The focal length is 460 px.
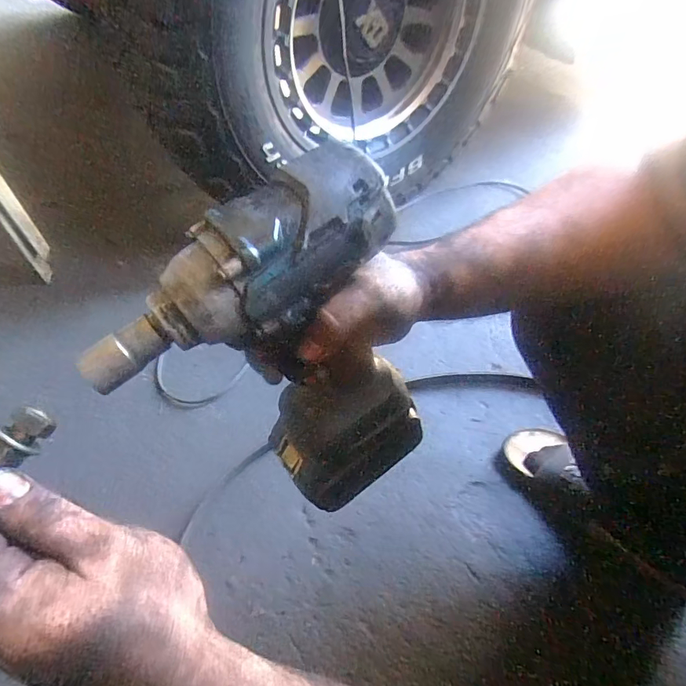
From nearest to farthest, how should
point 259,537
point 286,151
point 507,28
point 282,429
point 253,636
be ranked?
1. point 282,429
2. point 253,636
3. point 259,537
4. point 286,151
5. point 507,28

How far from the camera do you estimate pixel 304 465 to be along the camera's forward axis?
35.6cm

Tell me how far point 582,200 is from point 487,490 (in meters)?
0.484

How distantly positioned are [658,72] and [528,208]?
1507 millimetres

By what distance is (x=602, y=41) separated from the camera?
4.115ft

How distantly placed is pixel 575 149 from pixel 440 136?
71.8 centimetres

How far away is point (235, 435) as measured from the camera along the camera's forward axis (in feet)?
2.278

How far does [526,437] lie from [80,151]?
0.907 m

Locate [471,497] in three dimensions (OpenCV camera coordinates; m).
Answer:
(0.189, 0.227, 0.676)

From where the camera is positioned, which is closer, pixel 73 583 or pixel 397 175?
pixel 73 583

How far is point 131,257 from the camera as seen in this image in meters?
0.955

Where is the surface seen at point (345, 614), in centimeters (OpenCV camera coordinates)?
(0.4, 33.6, 56.8)

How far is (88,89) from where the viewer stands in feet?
2.514

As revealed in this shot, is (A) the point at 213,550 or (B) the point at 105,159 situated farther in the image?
(B) the point at 105,159

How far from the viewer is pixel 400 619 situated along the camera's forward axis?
0.572 metres

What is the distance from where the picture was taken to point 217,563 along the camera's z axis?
0.585 m

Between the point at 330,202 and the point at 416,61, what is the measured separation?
87.1 cm

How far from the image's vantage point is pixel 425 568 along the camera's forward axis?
0.611m

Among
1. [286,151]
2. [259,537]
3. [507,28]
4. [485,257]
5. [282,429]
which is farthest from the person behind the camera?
[507,28]

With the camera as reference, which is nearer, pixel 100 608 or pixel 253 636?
pixel 100 608

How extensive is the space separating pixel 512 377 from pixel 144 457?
0.605 meters

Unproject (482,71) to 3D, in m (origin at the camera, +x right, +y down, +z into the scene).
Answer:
(0.305, -0.593, 1.003)

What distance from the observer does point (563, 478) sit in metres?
0.660
